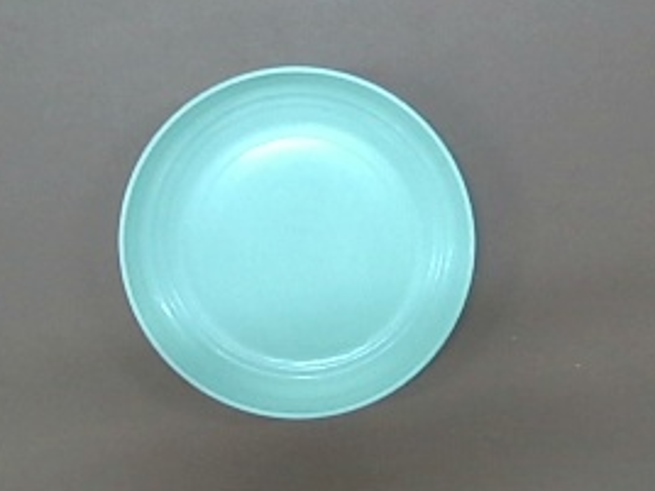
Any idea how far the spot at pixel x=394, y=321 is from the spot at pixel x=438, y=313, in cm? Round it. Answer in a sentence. In the real scene, the spot at pixel x=394, y=321 and the spot at pixel x=438, y=313 are separated by 3 cm, point to point.
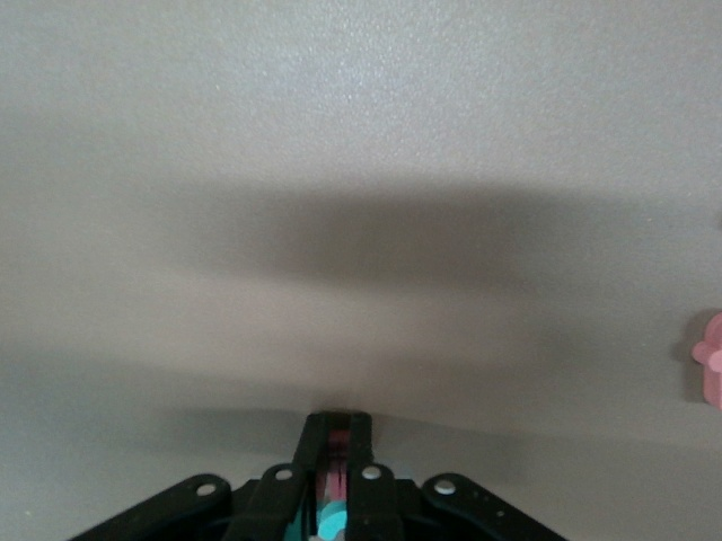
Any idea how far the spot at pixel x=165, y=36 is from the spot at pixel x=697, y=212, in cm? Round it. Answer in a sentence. In the real scene, the spot at pixel x=165, y=36 and the spot at pixel x=697, y=212 are separated by 16 cm, point to point.
